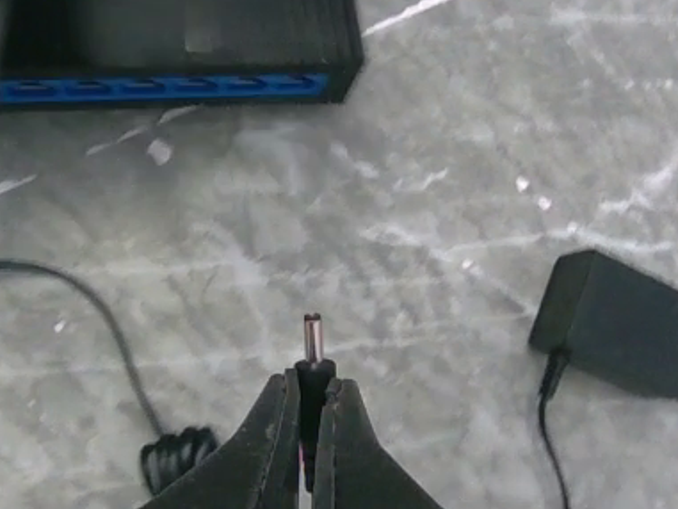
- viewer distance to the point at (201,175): 24cm
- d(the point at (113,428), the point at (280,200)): 9cm
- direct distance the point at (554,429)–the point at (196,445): 12cm
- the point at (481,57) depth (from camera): 27cm
